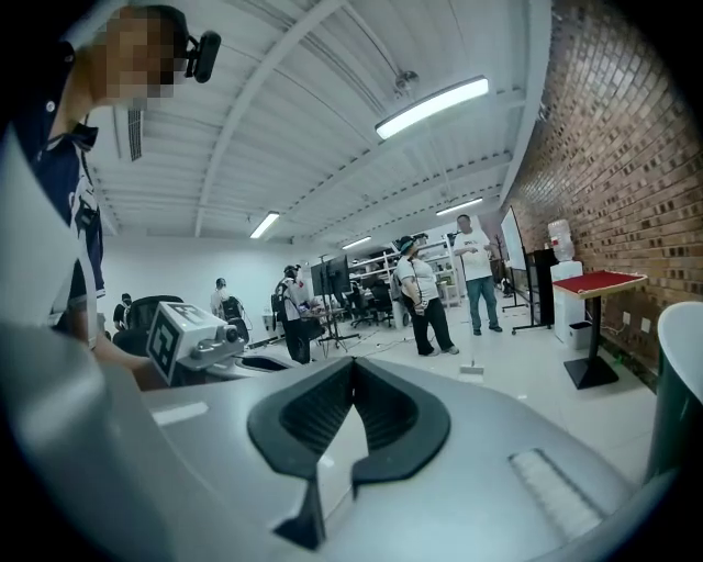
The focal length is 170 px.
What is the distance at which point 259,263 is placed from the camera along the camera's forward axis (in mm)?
3820

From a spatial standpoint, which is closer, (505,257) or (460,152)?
(460,152)

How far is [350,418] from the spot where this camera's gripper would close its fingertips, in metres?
1.44

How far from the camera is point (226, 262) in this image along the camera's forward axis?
10.377ft

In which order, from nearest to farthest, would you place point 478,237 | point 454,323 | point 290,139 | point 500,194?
point 290,139, point 478,237, point 454,323, point 500,194

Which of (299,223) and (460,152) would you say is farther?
(299,223)

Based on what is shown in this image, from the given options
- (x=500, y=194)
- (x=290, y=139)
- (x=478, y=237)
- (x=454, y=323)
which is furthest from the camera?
(x=500, y=194)

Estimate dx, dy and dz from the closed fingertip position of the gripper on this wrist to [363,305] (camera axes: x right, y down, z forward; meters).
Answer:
(0.166, 0.710, 4.010)

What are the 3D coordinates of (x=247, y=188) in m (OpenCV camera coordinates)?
(-1.726, -1.385, 2.154)

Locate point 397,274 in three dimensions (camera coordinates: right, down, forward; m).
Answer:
(0.457, -0.007, 1.834)

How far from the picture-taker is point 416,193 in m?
3.07

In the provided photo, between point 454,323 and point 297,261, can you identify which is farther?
point 297,261

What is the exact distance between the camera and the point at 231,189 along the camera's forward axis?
80.44 inches

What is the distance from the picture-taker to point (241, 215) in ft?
9.34

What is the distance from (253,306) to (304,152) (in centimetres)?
339.6

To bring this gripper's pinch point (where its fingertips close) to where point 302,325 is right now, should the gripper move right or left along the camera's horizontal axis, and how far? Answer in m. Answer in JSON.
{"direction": "left", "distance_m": 0.759}

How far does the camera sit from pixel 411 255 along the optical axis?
182.3cm

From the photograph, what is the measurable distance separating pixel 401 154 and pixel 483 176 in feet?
7.25

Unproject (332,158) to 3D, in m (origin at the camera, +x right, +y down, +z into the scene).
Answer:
(-0.343, -1.643, 2.019)

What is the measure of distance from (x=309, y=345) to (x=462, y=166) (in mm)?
4047

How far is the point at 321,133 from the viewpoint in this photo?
155.3cm

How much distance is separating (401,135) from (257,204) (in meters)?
2.66

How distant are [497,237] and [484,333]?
3.03 metres

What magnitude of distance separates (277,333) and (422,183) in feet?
15.75

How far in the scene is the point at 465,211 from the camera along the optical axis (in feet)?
13.57

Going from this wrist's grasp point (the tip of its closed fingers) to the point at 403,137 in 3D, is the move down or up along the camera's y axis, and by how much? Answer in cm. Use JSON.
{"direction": "up", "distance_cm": 177.6}

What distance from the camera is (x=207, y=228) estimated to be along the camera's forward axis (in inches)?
112.87
